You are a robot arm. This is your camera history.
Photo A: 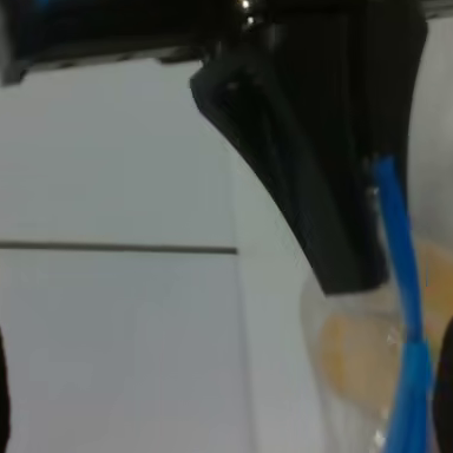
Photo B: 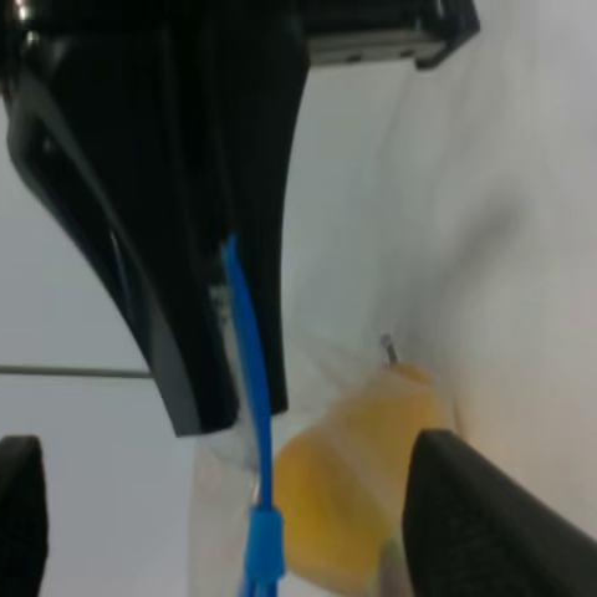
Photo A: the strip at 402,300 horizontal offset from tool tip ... 58 millimetres to the right
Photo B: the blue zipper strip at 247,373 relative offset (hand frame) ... 4 millimetres to the right, 9 millimetres up, 23 millimetres forward
